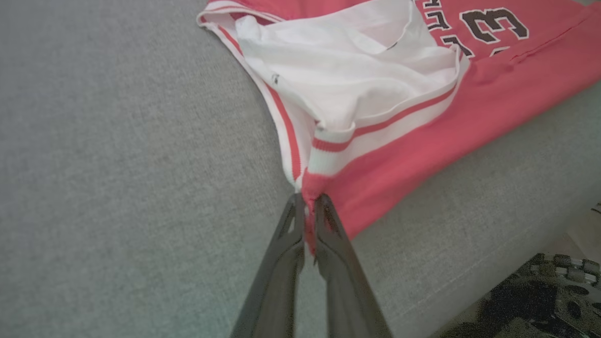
What's the depth to the red fabric at [391, 142]?

Somewhere near 13.6cm.

What's the depth to the spot at pixel [360, 141]?

Somewhere near 12.3cm.

What's the depth to the spot at pixel [165, 230]?

Somewhere near 12.3cm.

